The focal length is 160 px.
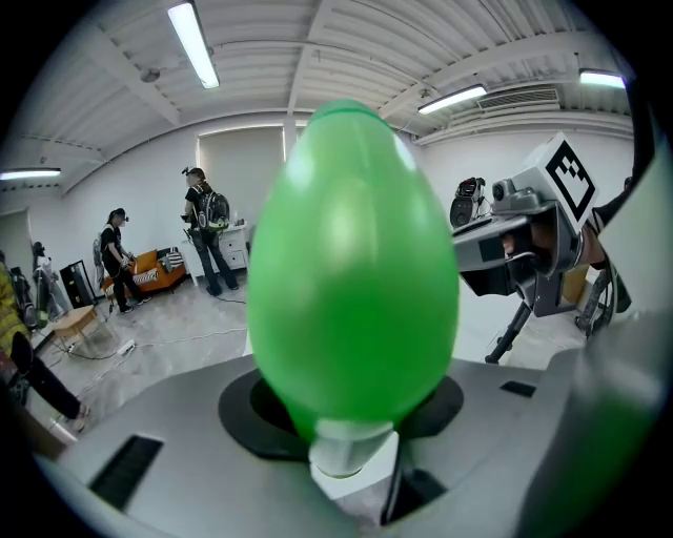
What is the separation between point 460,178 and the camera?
2.573 metres

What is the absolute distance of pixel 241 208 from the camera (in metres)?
2.440

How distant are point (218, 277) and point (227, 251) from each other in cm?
49.0

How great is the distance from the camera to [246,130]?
2001 mm

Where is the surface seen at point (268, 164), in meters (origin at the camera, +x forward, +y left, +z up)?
(2.365, 1.204, 1.813)

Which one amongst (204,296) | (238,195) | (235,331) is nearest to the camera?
(235,331)

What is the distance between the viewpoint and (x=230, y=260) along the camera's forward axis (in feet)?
6.970

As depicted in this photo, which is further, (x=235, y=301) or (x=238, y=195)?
(x=238, y=195)

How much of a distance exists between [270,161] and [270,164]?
0.190 feet

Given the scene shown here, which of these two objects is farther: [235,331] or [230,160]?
[230,160]

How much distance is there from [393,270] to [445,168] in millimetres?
4226

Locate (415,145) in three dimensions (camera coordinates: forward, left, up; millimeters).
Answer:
(3036, -1890, 2954)

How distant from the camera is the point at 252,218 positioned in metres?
2.569

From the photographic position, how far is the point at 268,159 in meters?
2.333

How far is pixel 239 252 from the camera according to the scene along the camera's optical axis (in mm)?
2146

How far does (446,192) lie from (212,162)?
467.7 centimetres

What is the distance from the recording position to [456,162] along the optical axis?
251.4cm

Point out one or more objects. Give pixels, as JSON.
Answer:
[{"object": "bottle", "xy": [352, 274]}]
